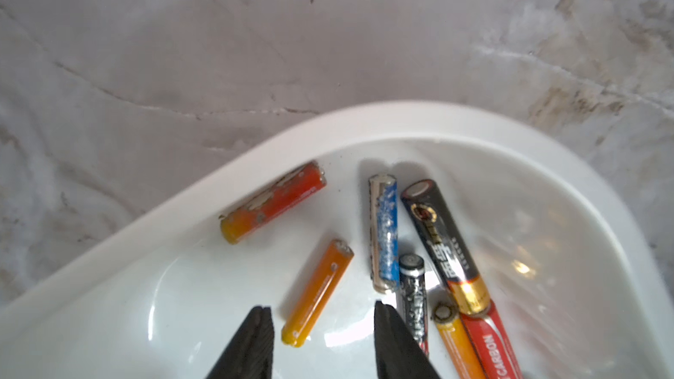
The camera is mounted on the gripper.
Seen from my wrist camera, is the blue battery at (382, 183) above or below my line, and how far? (in millimeters) Roughly is fine. Answer in JSON. Use signs: + is down.
Answer: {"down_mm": -30}
How far up or down in the gripper frame must the TCP shift to be aligned with the red battery at (484, 327)? (in millimeters) Roughly is fine. Answer in JSON. Use signs: + is down.
Answer: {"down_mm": 18}
Left/right offset of the blue battery at (382, 183) with respect to the end effector? (in millimeters) Roughly is fine. Answer in JSON. Count right as positive.
Answer: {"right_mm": 22}
Along the gripper's axis, how far is the blue battery at (382, 183) ahead of the jaws? (in millimeters) Roughly is fine. Answer in JSON.
Answer: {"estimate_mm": 32}
Lining up with the orange battery at (336, 257) — what's the left/right and up/down move for the gripper? (in millimeters) Roughly is fine. Answer in JSON. Positive means right and down.
Answer: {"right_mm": 5, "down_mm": -1}
